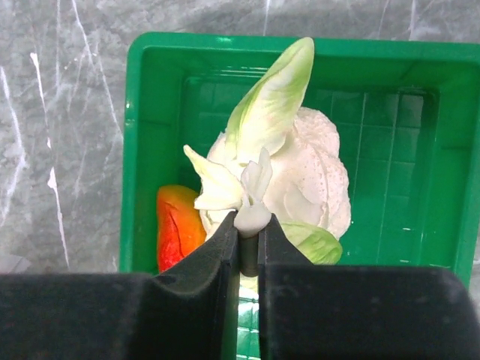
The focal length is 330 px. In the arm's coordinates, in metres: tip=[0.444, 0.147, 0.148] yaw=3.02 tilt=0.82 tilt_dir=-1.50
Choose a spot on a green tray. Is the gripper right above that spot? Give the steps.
Green tray: pixel (468, 150)
Spot straight below the gripper: (292, 189)
Error right in the image ≈ 0.120 m
Error up in the image ≈ 0.033 m
Image right, in the arm's axes = (cos(yaw), sin(yaw)) = (cos(3.02), sin(3.02)) = (-0.993, 0.121)
Image up, in the arm's axes = (-sin(yaw), cos(yaw)) = (-0.121, -0.993)
Move = error right · image right + error up · image up = 0.120 · (-0.993, 0.121) + 0.033 · (-0.121, -0.993) = (-0.123, -0.018) m
Goal = tip + move = (0.444, 0.147) + (-0.123, -0.018) = (0.321, 0.129) m
Length of the move = √((-0.123)² + (-0.018)²) = 0.124 m
Lined up (within 0.02 m)? 0.124 ≥ 0.02, so no
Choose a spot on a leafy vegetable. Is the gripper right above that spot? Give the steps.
Leafy vegetable: pixel (295, 172)
Spot straight below the gripper: (292, 189)
Error right in the image ≈ 0.015 m
Error up in the image ≈ 0.019 m
Image right, in the arm's axes = (cos(yaw), sin(yaw)) = (cos(3.02), sin(3.02)) = (-0.993, 0.121)
Image up, in the arm's axes = (-sin(yaw), cos(yaw)) = (-0.121, -0.993)
Move = error right · image right + error up · image up = 0.015 · (-0.993, 0.121) + 0.019 · (-0.121, -0.993) = (-0.017, -0.017) m
Goal = tip + move = (0.444, 0.147) + (-0.017, -0.017) = (0.427, 0.130) m
Length of the move = √((-0.017)² + (-0.017)²) = 0.024 m
Lined up (within 0.02 m)? 0.024 ≥ 0.02, so no
